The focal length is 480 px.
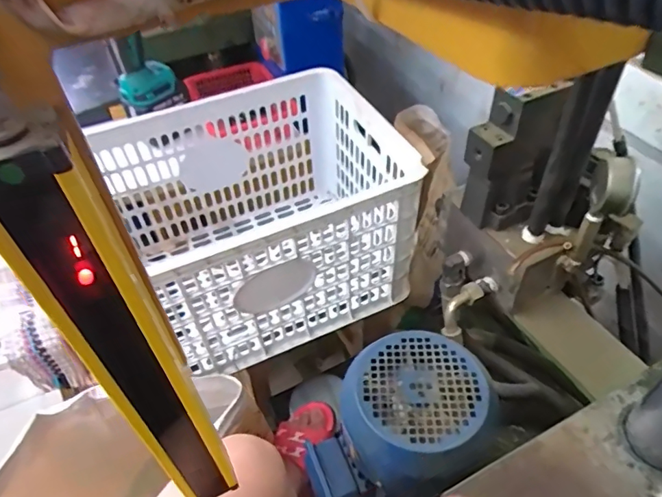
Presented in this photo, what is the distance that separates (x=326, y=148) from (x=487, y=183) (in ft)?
1.34

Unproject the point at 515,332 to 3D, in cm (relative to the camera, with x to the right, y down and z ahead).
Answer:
(40.9, 18.8, 107.8)

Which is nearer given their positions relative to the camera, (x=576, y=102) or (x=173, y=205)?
(x=576, y=102)

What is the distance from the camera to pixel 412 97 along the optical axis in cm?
136.1

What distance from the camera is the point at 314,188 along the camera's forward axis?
1022 mm

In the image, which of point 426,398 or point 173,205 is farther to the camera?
point 173,205

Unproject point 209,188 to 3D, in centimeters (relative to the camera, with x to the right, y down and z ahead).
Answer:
(-23.4, -11.4, 93.0)

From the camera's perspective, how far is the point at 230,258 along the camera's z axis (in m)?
0.59

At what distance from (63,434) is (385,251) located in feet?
1.84

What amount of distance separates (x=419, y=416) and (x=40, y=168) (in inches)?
20.21

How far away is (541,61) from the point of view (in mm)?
111

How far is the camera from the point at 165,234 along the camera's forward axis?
97.5cm

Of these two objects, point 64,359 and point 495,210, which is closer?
point 495,210

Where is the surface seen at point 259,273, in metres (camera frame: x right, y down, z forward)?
(-0.097, 0.033, 0.655)

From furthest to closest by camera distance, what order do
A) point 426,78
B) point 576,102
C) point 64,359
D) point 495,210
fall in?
point 426,78 → point 64,359 → point 495,210 → point 576,102

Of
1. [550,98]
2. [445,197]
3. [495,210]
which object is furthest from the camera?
[445,197]

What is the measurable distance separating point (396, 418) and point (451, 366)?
0.324 ft

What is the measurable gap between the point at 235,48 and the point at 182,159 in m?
0.40

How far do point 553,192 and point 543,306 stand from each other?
0.625ft

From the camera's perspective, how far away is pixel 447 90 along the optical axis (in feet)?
4.04

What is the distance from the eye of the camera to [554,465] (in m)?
0.35

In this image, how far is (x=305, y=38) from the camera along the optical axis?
904 millimetres

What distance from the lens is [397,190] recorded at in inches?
25.60
